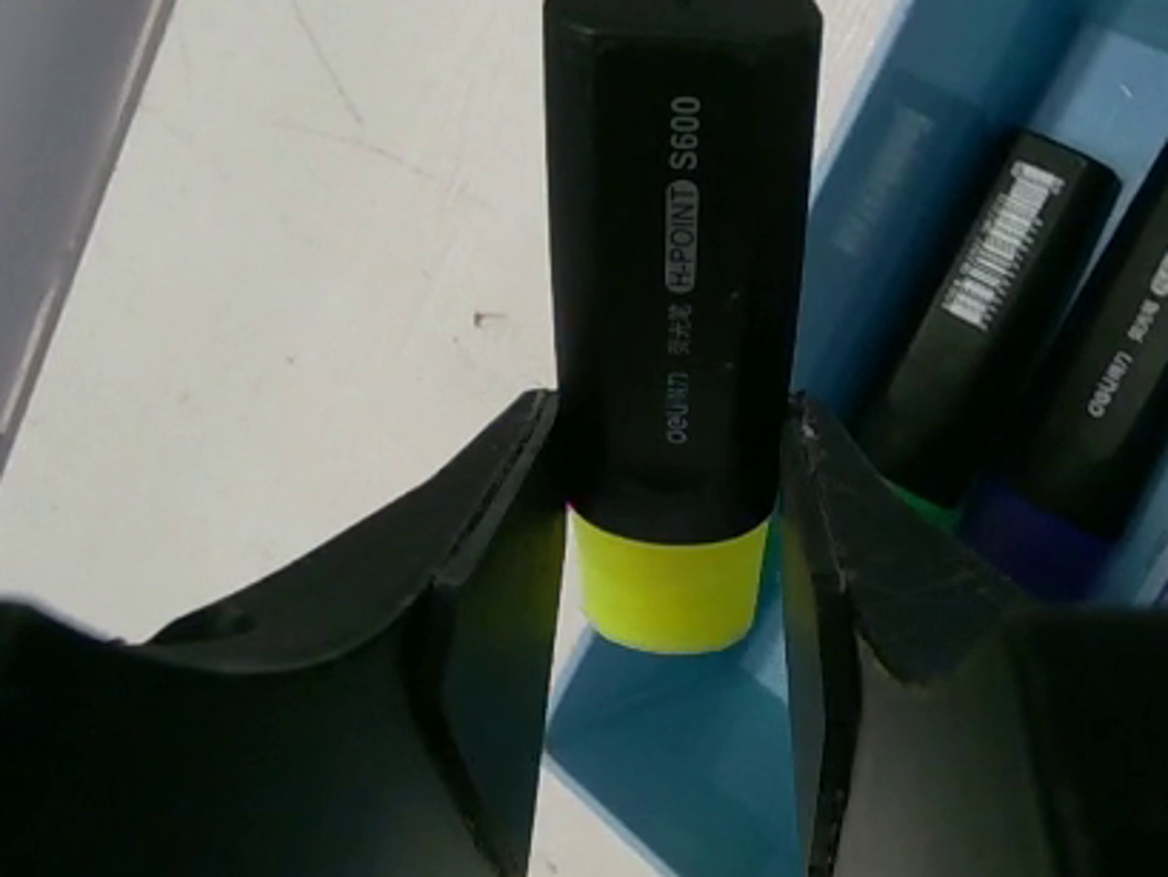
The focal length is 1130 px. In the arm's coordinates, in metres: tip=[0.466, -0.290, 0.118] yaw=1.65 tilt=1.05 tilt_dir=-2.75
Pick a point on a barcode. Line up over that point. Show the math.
Barcode: pixel (975, 298)
Spot straight below the gripper: (675, 422)
Error right in the image ≈ 0.018 m
Error up in the image ≈ 0.023 m
Image right, in the arm's axes = (cos(yaw), sin(yaw)) = (cos(1.65), sin(1.65)) = (-0.079, 0.997)
Image up, in the arm's axes = (-sin(yaw), cos(yaw)) = (-0.997, -0.079)
Move = error right × image right + error up × image up = 0.018 × (-0.079, 0.997) + 0.023 × (-0.997, -0.079) = (-0.024, 0.016) m
Goal = tip + move = (0.466, -0.290) + (-0.024, 0.016) = (0.442, -0.274) m
Distance to move = √((-0.024)² + 0.016²) = 0.029 m
Lined up to begin with (within 0.02 m)? 0.029 ≥ 0.02, so no
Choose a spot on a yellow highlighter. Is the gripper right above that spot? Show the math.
Yellow highlighter: pixel (683, 69)
Spot straight below the gripper: (675, 422)
Error right in the image ≈ 0.029 m
Error up in the image ≈ 0.033 m
Image right, in the arm's axes = (cos(yaw), sin(yaw)) = (cos(1.65), sin(1.65)) = (-0.079, 0.997)
Image up, in the arm's axes = (-sin(yaw), cos(yaw)) = (-0.997, -0.079)
Move = error right × image right + error up × image up = 0.029 × (-0.079, 0.997) + 0.033 × (-0.997, -0.079) = (-0.035, 0.026) m
Goal = tip + move = (0.466, -0.290) + (-0.035, 0.026) = (0.431, -0.264) m
Distance to move = √((-0.035)² + 0.026²) = 0.044 m
Lined up (within 0.02 m)? 0.044 ≥ 0.02, so no
